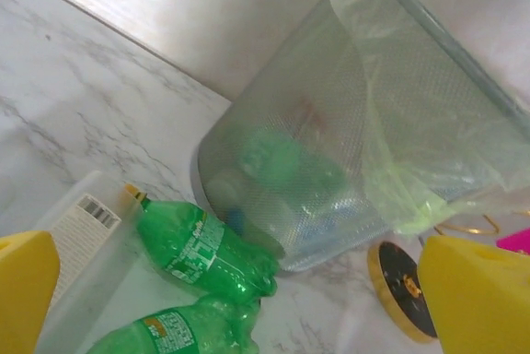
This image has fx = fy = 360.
<question>What's the distance to the green bottles at (203, 248) from the camera position?
A: 76 centimeters B: 48 centimeters C: 30 centimeters D: 18 centimeters</question>
<answer>C: 30 centimeters</answer>
<question>Sideways move to line up with the green bottles at (203, 248), please.
A: 3 centimeters to the left B: 3 centimeters to the right</question>
<answer>A: 3 centimeters to the left</answer>
